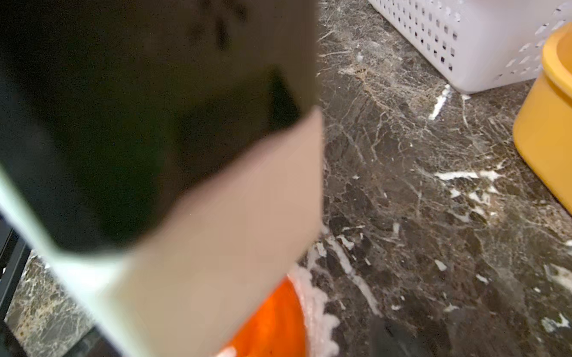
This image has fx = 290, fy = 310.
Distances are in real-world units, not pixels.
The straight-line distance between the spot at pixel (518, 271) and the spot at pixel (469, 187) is 5.3 cm.
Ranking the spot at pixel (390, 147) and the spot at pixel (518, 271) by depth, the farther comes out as the spot at pixel (390, 147).
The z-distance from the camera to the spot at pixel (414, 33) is 29.0 cm.
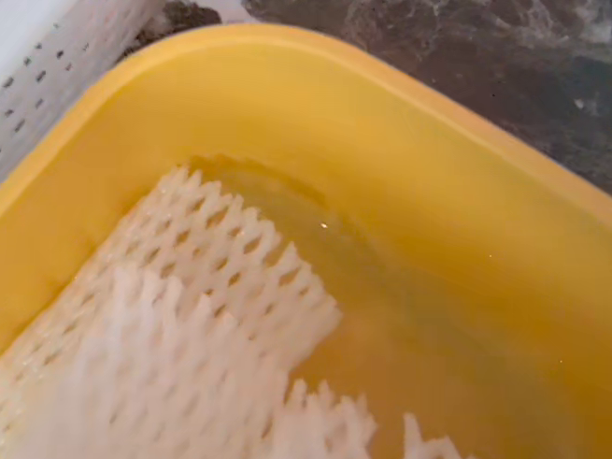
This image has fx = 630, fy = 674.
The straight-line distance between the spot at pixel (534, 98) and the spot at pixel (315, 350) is 11.1 cm.
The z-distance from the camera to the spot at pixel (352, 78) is 15.5 cm.
